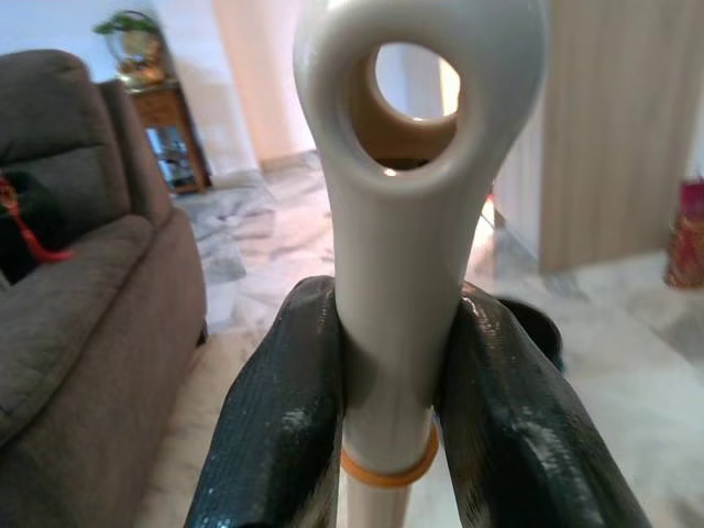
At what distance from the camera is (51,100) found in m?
0.89

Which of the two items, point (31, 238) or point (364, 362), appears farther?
point (31, 238)

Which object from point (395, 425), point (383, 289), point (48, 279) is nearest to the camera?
point (383, 289)

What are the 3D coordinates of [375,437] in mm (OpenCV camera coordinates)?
(4, 36, 91)

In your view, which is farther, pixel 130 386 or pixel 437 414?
pixel 130 386

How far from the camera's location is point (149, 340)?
0.94m

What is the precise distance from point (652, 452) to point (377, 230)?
1.05 m

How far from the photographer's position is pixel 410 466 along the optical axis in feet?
0.33

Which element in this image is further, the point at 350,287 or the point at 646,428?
the point at 646,428

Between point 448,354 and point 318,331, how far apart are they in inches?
0.98

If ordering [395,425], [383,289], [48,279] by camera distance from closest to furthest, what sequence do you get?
[383,289]
[395,425]
[48,279]

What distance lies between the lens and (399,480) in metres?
0.10

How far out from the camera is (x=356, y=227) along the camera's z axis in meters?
0.06

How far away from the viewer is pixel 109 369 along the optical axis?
814mm

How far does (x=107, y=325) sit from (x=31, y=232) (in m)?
0.24

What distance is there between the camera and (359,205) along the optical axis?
0.197 feet

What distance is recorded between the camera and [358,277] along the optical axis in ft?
0.22

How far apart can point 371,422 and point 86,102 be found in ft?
3.58

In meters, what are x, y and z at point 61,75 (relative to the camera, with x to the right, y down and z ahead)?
(-0.587, -0.367, 0.897)

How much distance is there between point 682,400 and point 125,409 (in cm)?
112.5

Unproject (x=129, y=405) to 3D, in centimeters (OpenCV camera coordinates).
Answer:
(-42.6, 27.6, 84.4)

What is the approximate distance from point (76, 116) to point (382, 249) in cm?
108.3

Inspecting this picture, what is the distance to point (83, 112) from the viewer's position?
93.8 centimetres
